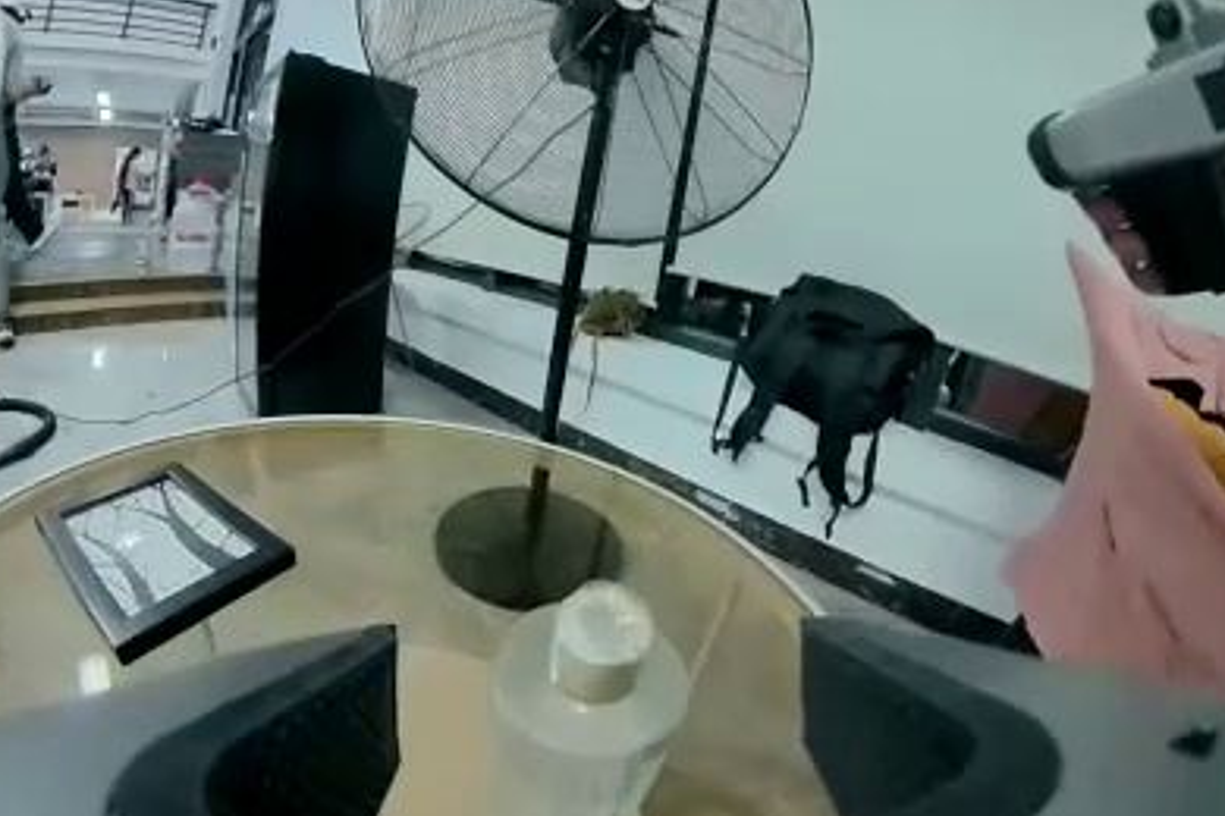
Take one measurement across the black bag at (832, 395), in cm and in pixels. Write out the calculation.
True size ≈ 41.6 cm
Edges: (749, 336), (879, 429)
Apparent size = √((879 − 749)² + (429 − 336)²) = 160 px
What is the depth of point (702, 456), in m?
1.366
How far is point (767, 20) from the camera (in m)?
0.724
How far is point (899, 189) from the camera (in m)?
1.128
